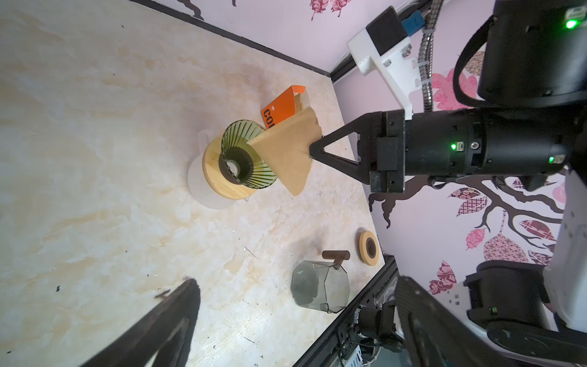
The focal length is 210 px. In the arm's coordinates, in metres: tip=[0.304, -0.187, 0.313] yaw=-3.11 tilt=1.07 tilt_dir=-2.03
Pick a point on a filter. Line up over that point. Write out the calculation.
Filter: pixel (286, 149)
Going straight down, the gripper lands at: (161, 280)
Offset right in the picture ≈ 0.069 m
Offset up in the picture ≈ 0.142 m
Picture right, in the arm's axes = (cos(yaw), sin(yaw)) = (cos(-3.11), sin(-3.11)) = (-1.000, -0.032)
Picture up, in the arm's axes = (-sin(yaw), cos(yaw)) = (0.032, -1.000)
Move = offset right × picture right + offset up × picture up = 0.069 × (-1.000, -0.032) + 0.142 × (0.032, -1.000) = (-0.064, -0.144) m
Goal = tip + move = (0.304, -0.187) + (-0.064, -0.144) = (0.240, -0.331) m
Distance to move = √((-0.064)² + (-0.144)²) = 0.158 m
Lined up to begin with (within 0.02 m)? 0.158 ≥ 0.02, so no
